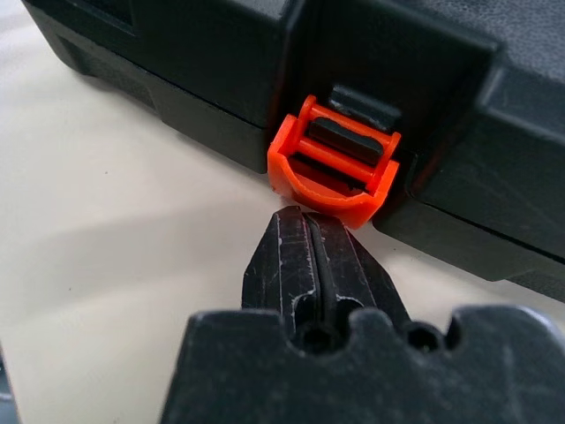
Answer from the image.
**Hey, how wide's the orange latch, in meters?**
about 0.029 m

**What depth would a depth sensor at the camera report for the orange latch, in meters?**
about 0.089 m

